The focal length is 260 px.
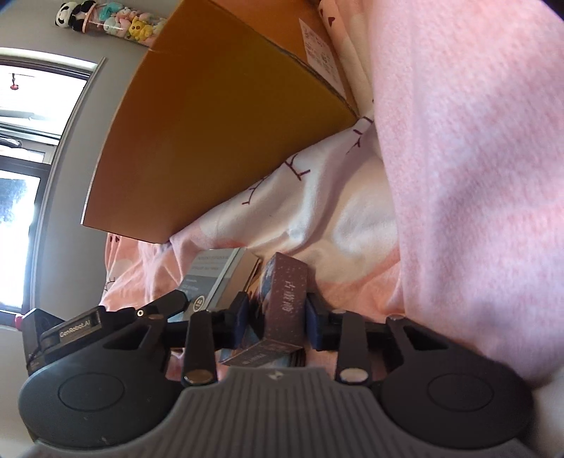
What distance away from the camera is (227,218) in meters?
0.203

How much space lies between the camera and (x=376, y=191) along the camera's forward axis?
0.446ft

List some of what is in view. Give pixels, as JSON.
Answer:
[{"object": "bright window", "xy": [21, 183]}]

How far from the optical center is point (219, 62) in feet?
0.324

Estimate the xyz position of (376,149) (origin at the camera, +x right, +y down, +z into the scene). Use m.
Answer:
(0.056, -0.049, 0.135)

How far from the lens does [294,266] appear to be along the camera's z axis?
0.140 metres

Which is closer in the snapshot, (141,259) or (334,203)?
(334,203)

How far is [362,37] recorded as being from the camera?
0.104m

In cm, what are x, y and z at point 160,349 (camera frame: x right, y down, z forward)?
(-3.6, 3.5, 7.1)

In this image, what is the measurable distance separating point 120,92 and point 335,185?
6.269ft

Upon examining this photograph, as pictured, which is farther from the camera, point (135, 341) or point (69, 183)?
point (69, 183)

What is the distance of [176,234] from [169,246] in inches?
1.57

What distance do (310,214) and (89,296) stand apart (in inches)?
55.82

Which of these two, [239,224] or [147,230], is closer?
[239,224]

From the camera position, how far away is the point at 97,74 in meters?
1.252

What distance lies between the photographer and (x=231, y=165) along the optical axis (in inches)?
6.84

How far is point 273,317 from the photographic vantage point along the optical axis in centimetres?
11.8

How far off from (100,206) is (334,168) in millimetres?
222
